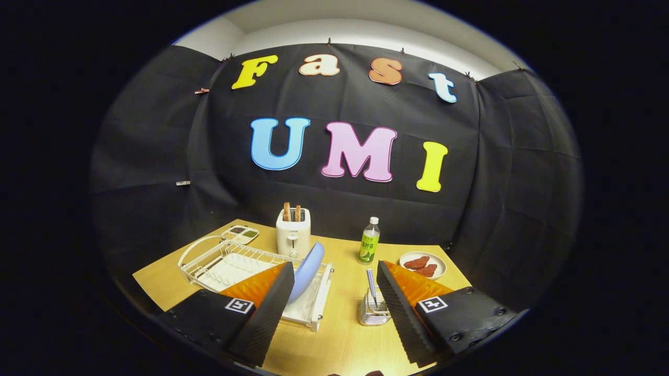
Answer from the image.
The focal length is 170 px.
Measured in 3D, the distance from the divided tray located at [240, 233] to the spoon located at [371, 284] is 60.8 cm.
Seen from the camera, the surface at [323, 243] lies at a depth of 71.6 cm.
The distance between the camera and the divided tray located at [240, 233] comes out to 65.9 cm.
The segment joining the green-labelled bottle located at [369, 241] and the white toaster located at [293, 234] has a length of 25.5 cm.
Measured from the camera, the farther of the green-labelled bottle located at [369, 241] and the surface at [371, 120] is the surface at [371, 120].
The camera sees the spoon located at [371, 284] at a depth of 34.0 cm.
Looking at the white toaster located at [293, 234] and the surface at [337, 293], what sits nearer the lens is the surface at [337, 293].
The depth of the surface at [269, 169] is 78.4 cm.
